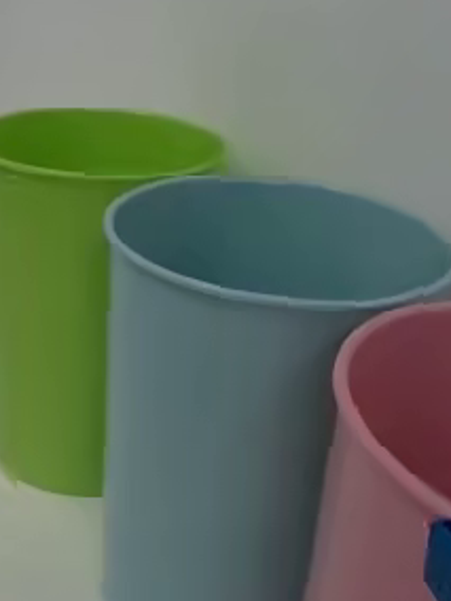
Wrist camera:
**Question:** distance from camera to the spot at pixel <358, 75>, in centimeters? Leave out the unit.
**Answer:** 47.7

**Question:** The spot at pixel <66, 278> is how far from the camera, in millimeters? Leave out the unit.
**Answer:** 471

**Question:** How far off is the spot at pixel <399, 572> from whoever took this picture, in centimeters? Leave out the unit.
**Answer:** 24.0

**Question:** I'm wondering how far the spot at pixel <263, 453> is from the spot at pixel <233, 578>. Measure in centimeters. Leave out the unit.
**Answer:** 7.3

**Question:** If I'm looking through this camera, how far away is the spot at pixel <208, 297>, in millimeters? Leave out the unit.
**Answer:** 328

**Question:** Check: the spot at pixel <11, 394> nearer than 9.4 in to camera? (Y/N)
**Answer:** N

